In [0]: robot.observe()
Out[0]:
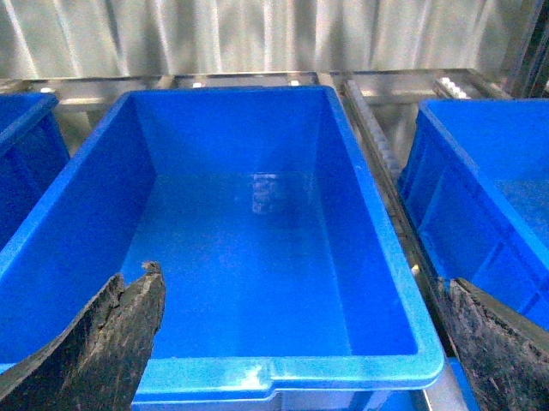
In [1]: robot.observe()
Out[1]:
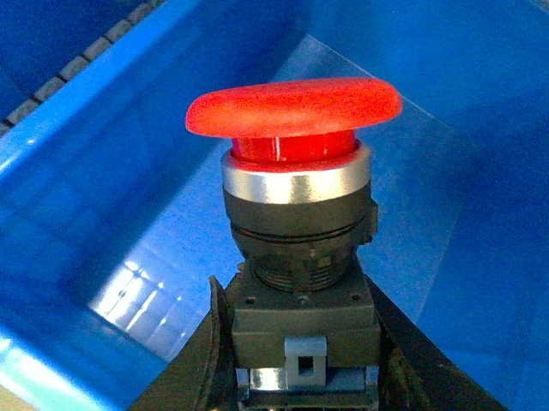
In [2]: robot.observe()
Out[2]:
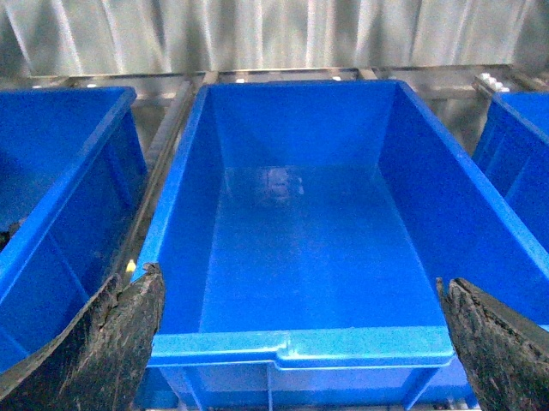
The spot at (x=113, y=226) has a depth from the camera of 526 millimeters.
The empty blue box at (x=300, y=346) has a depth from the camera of 223 millimeters.
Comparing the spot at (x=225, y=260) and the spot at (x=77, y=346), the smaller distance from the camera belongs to the spot at (x=77, y=346).
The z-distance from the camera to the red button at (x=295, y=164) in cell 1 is 67 millimeters.
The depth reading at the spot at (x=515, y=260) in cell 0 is 339 millimeters.
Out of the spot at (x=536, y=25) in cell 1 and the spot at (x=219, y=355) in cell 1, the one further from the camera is the spot at (x=536, y=25) in cell 1.
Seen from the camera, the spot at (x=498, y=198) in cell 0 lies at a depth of 373 millimeters.
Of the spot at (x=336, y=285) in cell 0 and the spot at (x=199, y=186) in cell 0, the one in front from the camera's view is the spot at (x=336, y=285) in cell 0.
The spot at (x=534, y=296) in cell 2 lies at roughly 285 millimeters from the camera.
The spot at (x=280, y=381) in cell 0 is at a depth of 211 millimeters.
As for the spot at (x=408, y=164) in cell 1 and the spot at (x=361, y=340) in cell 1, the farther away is the spot at (x=408, y=164) in cell 1.
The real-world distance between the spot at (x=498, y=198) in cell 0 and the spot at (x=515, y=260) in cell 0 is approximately 73 millimeters.
